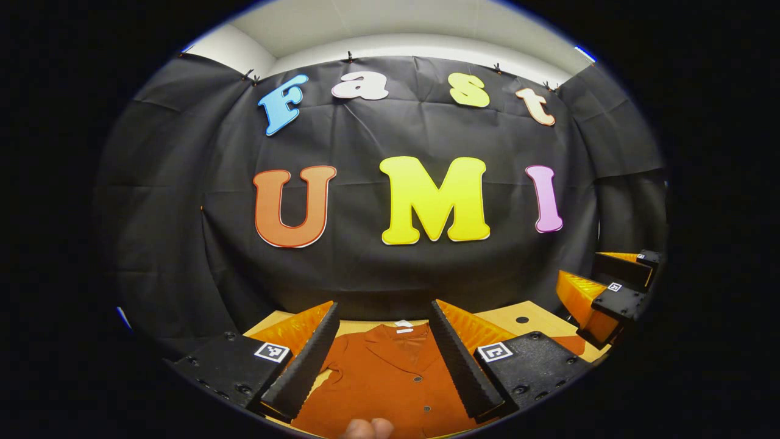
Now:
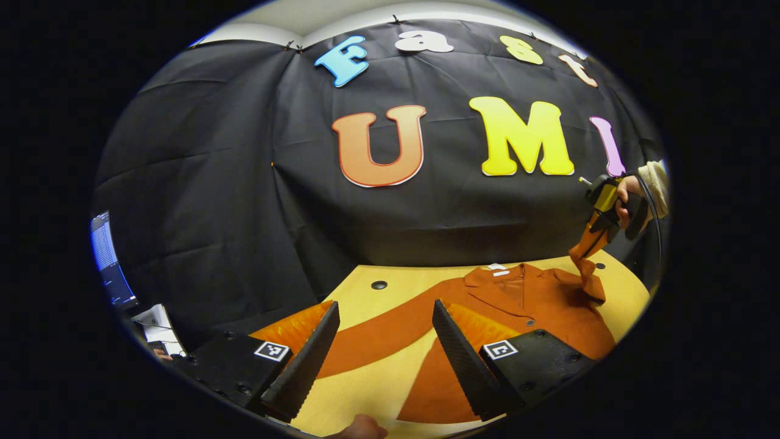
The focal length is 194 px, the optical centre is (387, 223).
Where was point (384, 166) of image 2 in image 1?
[291, 228]
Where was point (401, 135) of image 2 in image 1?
[309, 198]
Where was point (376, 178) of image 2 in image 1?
[283, 239]
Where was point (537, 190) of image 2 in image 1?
[441, 258]
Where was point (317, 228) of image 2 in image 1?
[237, 275]
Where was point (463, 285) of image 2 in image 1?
[363, 339]
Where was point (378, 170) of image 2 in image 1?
[285, 231]
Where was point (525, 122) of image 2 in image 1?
[438, 184]
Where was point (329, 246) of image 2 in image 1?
[248, 292]
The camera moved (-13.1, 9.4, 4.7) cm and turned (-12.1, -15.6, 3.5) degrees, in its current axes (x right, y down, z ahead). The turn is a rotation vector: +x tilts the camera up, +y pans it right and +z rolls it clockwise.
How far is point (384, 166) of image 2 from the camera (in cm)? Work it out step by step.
Same point in image 1: (291, 228)
Lens distortion: too large to triangulate
Depth ~ 54.1 cm
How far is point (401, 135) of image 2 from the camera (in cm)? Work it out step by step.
Same point in image 1: (309, 198)
Lens distortion: too large to triangulate
Depth ~ 51.1 cm
